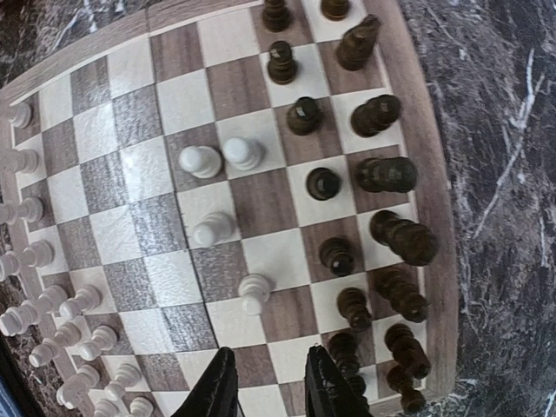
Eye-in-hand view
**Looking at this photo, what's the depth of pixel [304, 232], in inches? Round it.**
Approximately 6 in.

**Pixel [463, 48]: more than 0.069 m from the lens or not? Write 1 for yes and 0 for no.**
1

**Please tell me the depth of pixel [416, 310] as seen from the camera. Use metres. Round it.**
I'd say 0.11 m.

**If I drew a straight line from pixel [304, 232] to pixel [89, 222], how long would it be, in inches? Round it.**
Straight line: 5 in.

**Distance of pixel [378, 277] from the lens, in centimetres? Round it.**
Somewhere near 15 cm.

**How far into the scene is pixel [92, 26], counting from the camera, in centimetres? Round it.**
That's 17 cm.

